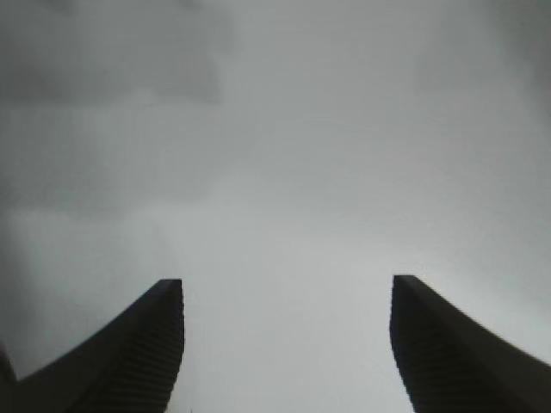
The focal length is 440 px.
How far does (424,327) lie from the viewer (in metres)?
0.10

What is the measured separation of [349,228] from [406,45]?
11.2 centimetres

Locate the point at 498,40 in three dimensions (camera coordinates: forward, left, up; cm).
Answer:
(25.5, -12.6, 9.3)

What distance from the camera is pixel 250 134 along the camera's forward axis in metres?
0.25

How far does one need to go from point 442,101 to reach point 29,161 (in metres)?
0.24

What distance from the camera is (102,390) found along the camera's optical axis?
0.232ft

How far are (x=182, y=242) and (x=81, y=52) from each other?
12.1 cm

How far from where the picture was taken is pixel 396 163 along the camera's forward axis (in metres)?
0.26

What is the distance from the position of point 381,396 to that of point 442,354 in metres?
0.23

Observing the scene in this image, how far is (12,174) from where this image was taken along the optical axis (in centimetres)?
25.0

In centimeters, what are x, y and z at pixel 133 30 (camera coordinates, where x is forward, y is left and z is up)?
(24.1, 8.1, 9.4)

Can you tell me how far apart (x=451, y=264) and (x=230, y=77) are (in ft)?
0.58

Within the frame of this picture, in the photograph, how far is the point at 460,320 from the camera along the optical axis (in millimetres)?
91

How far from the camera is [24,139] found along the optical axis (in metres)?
0.25

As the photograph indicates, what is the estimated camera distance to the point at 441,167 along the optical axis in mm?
266

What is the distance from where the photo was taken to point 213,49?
24.5 centimetres

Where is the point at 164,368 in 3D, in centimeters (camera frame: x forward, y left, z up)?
(10.3, 2.7, -4.0)

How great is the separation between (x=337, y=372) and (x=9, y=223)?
0.22 m
